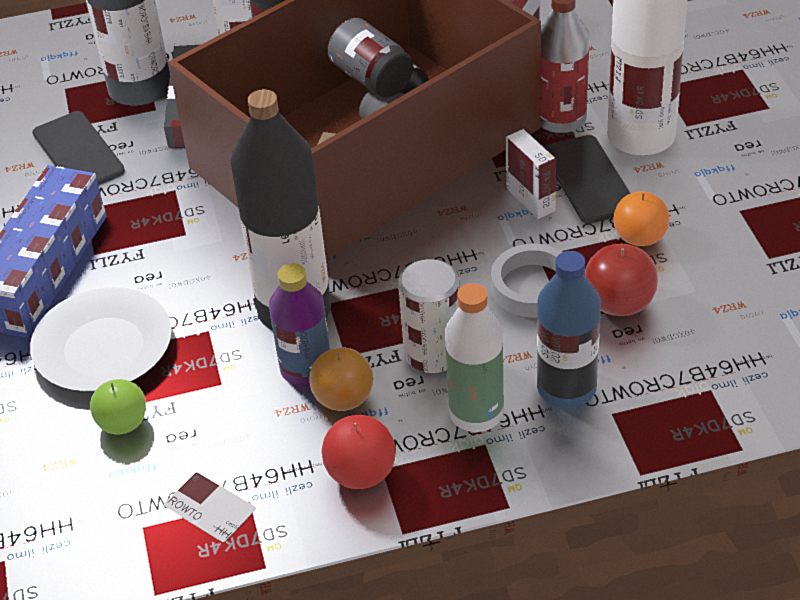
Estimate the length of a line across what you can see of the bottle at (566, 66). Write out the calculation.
Actual size ≈ 6.0 cm
Edges: (541, 66), (588, 66)
Size in pixels = 588 − 541 = 47 px
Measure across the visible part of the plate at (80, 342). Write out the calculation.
Actual size ≈ 16.2 cm
Edges: (31, 355), (169, 320)
Size in pixels = √((169 − 31)² + (355 − 320)²) = 142 px
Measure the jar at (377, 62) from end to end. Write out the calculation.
Actual size ≈ 11.3 cm
Edges: (335, 31), (406, 84)
Size in pixels = √((406 − 335)² + (84 − 31)²) = 89 px
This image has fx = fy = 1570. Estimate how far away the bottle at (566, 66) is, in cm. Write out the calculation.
Depth = focal length × actual size ÷ size in pixels = 1570 × 6.0 ÷ 47 = 200.4 cm
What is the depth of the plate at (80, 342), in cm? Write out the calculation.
Depth = focal length × actual size ÷ size in pixels = 1570 × 16.2 ÷ 142 = 179.1 cm
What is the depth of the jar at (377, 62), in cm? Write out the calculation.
Depth = focal length × actual size ÷ size in pixels = 1570 × 11.3 ÷ 89 = 199.3 cm
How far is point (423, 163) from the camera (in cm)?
192.6
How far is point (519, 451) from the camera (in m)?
1.679
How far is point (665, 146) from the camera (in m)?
2.003
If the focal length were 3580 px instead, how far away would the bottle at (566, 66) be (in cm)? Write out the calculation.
Depth = focal length × actual size ÷ size in pixels = 3580 × 6.0 ÷ 47 = 457.0 cm
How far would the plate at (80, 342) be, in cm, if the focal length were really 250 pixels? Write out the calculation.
Depth = focal length × actual size ÷ size in pixels = 250 × 16.2 ÷ 142 = 28.5 cm
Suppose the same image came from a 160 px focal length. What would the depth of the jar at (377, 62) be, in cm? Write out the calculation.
Depth = focal length × actual size ÷ size in pixels = 160 × 11.3 ÷ 89 = 20.3 cm
